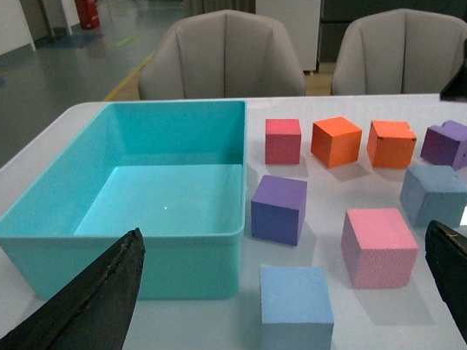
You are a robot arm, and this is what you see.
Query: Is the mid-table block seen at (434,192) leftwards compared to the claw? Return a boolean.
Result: false
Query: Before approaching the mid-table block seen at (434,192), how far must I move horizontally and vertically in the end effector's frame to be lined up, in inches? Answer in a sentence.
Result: The in-plane displacement from the gripper axis to the mid-table block seen at (434,192) amounts to 8.9 in to the right and 7.3 in down.
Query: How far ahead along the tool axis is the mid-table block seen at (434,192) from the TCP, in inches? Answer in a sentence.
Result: Measured along the approach axis, the fingertips are short of the mid-table block seen at (434,192) by 10.4 in.
